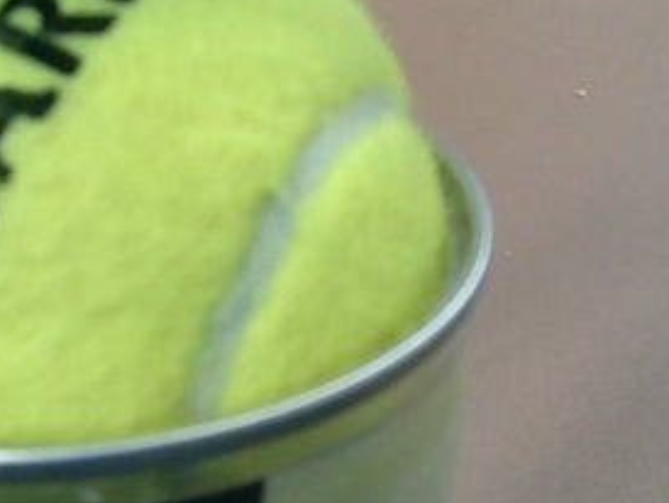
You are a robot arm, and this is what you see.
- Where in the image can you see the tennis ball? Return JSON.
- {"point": [79, 169]}
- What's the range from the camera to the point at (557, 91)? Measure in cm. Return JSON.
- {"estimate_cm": 54.5}
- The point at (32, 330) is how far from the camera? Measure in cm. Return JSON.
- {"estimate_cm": 7.9}
